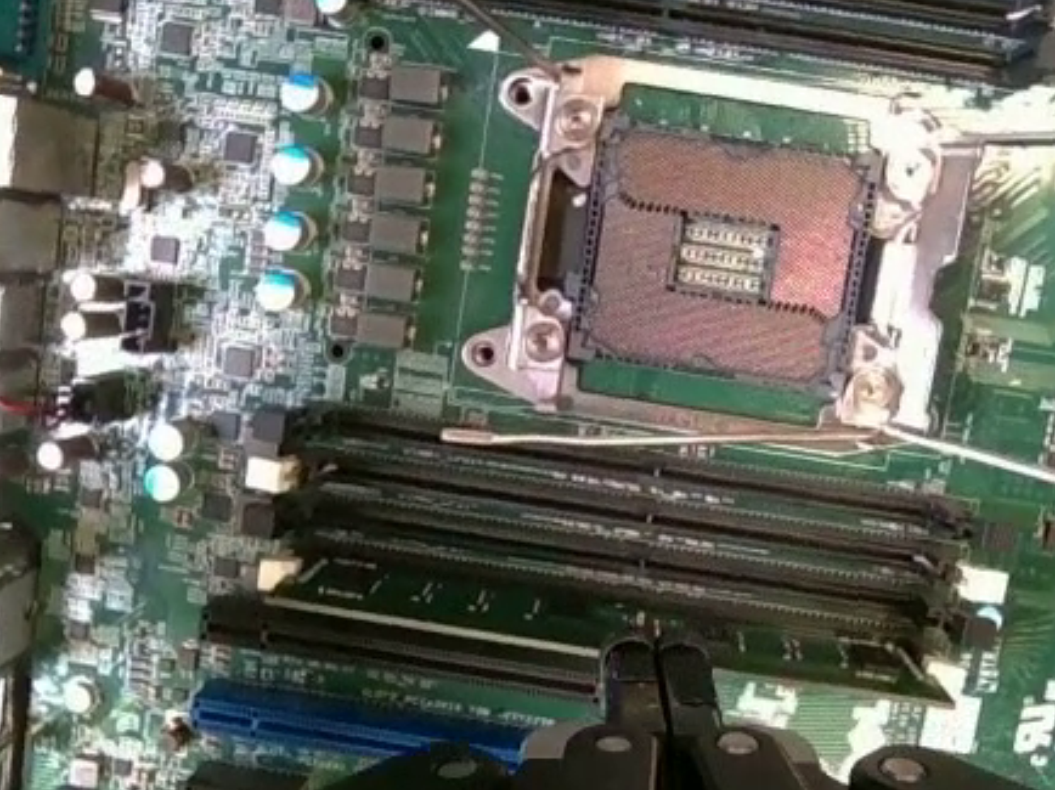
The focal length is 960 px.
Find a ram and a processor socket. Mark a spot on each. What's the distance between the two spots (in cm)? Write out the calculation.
Ram: at (489, 596), depth ≈ 19.9 cm
Processor socket: at (713, 258), depth ≈ 20.4 cm
Difference across the image ≈ 8.5 cm
Depth difference = 20.4 − 19.9 = 0.5 cm
Straight-line distance = √(difference across the image² + depth difference²) = √(8.5² + 0.5²) = 8.5 cm
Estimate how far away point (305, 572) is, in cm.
19.8
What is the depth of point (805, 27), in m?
0.195
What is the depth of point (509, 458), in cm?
20.7
